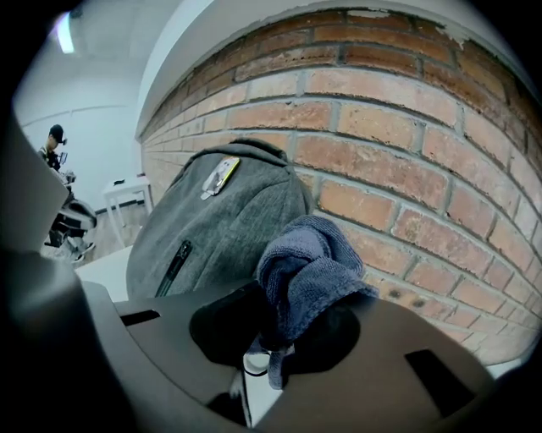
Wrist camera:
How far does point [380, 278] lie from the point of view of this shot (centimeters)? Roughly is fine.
17 centimeters
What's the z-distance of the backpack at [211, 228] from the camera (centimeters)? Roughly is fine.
12 centimeters
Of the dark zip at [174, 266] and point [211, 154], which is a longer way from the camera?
point [211, 154]
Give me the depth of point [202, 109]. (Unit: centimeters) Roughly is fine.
29 centimeters
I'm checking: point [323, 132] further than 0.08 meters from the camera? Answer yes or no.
yes
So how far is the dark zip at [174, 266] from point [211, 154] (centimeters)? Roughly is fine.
21 centimeters
